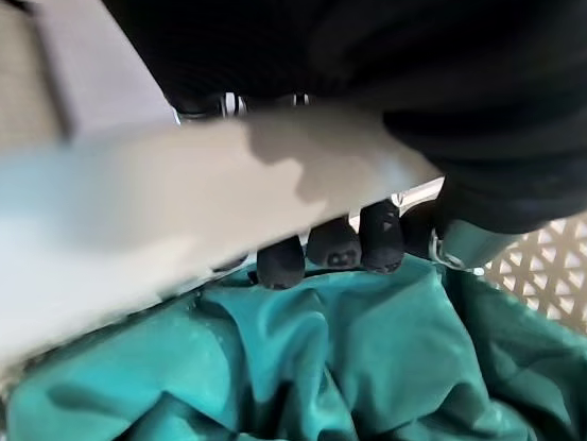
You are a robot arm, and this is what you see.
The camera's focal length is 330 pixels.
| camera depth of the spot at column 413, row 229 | 10 cm |
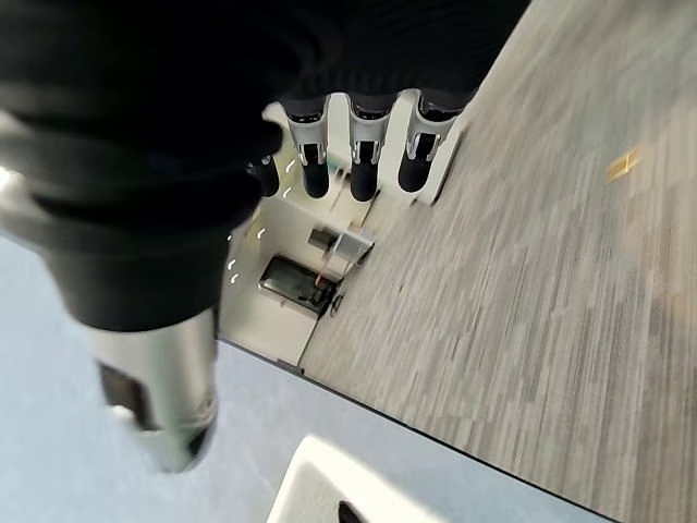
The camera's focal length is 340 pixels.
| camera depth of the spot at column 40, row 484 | 46 cm |
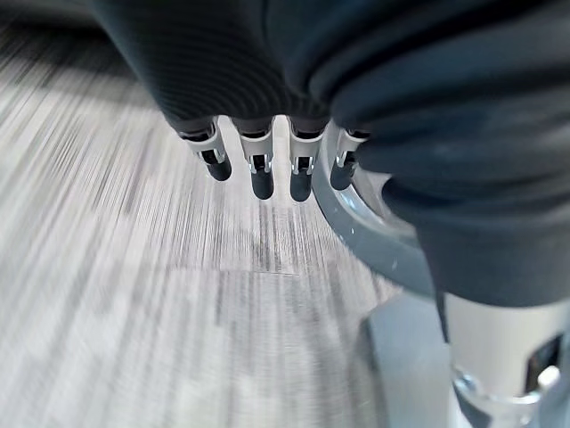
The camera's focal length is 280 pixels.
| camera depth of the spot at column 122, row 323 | 52 cm |
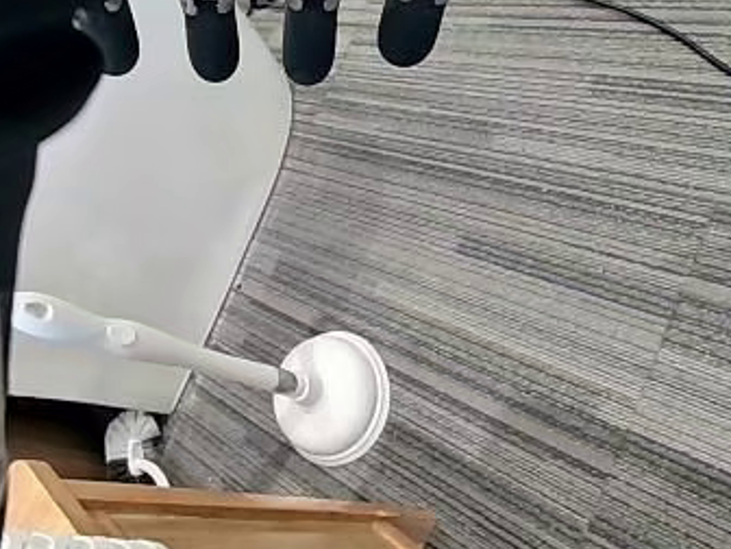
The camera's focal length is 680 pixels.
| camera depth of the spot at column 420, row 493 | 68 cm |
